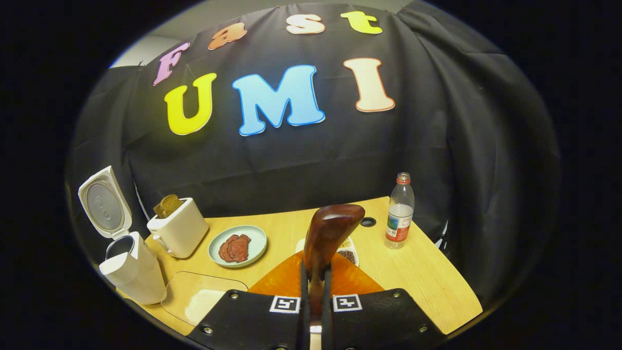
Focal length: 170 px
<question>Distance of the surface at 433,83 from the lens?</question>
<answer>46.1 centimeters</answer>
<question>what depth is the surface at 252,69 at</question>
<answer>53.7 centimeters</answer>
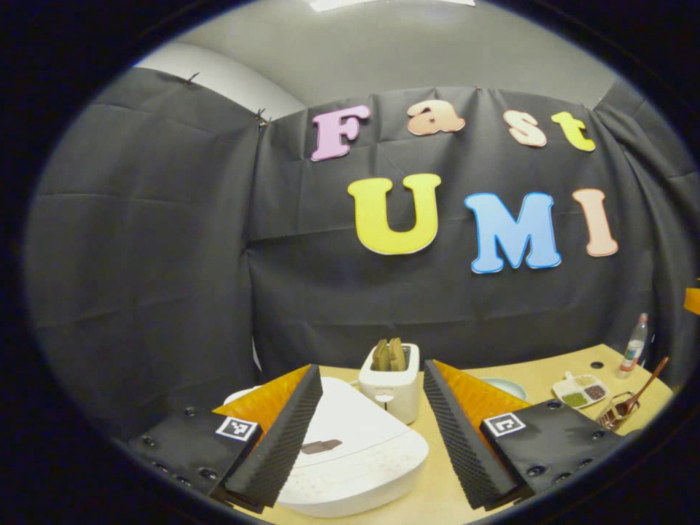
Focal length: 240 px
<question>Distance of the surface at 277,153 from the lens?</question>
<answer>112.1 centimeters</answer>
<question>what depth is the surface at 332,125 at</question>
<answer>100.7 centimeters</answer>
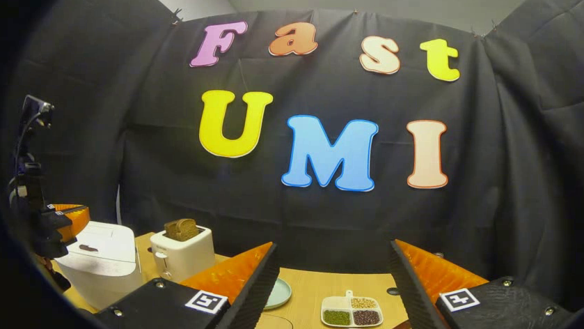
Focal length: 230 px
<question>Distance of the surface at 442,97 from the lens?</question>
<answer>76.6 centimeters</answer>
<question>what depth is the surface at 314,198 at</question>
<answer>81.8 centimeters</answer>
